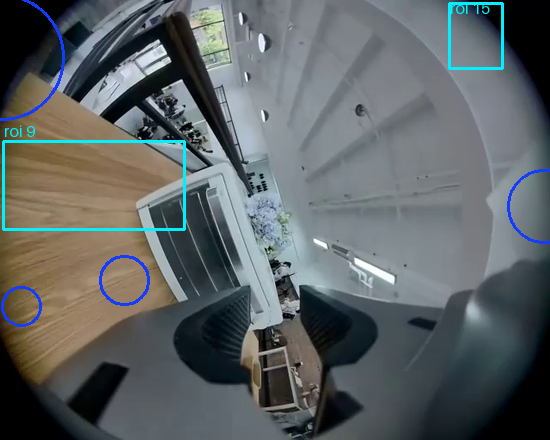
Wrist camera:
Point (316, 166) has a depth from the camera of 4.85m.
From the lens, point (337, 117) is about 2.83m away.
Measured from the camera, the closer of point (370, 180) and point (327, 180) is point (370, 180).
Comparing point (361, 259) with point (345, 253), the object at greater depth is point (345, 253).
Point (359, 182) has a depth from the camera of 2.90m.
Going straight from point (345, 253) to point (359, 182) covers 1.86m.
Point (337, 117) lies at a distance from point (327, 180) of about 2.07m.
